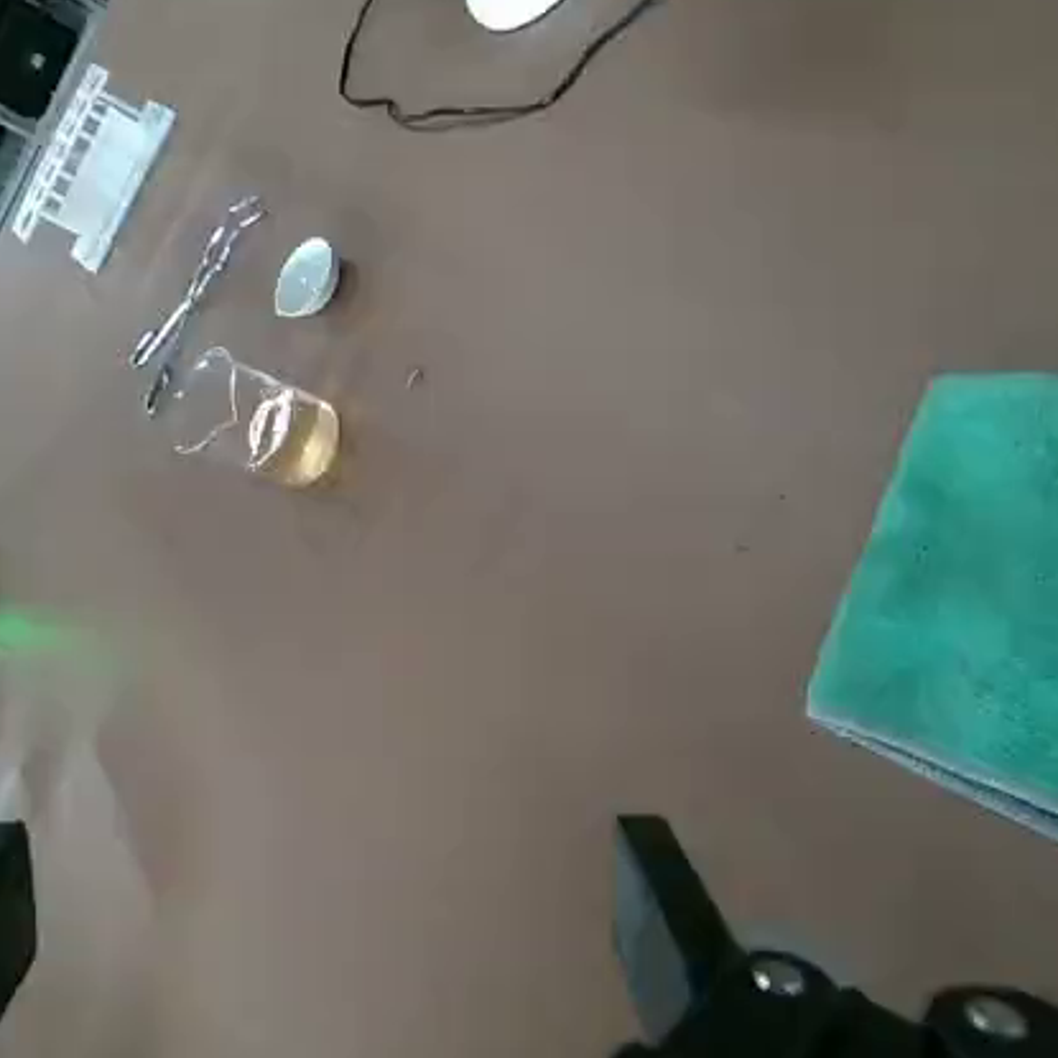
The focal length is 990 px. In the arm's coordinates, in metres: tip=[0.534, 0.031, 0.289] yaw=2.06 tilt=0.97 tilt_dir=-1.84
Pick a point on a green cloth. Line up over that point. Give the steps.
Green cloth: pixel (1003, 643)
Spot straight below the gripper: (1001, 908)
Error right in the image ≈ 0.028 m
Error up in the image ≈ 0.082 m
Image right, in the arm's axes = (cos(yaw), sin(yaw)) = (cos(2.06), sin(2.06)) = (-0.470, 0.883)
Image up, in the arm's axes = (-sin(yaw), cos(yaw)) = (-0.883, -0.470)
Move = error right × image right + error up × image up = 0.028 × (-0.470, 0.883) + 0.082 × (-0.883, -0.470) = (-0.086, -0.014) m
Target = tip + move = (0.534, 0.031) + (-0.086, -0.014) = (0.448, 0.017) m
Length of the move = √((-0.086)² + (-0.014)²) = 0.087 m
Lined up to begin with (within 0.02 m)? 0.087 ≥ 0.02, so no
